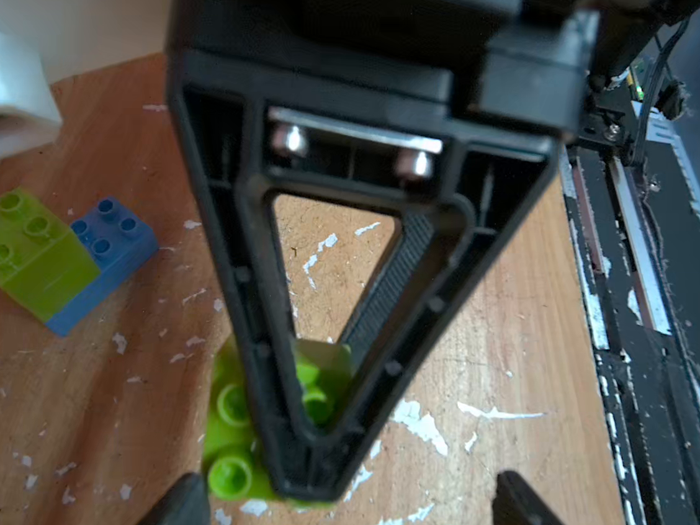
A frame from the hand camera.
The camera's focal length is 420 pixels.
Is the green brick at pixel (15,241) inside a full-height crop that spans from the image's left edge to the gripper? yes
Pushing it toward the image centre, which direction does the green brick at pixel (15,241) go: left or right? right
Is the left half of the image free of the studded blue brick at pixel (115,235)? no
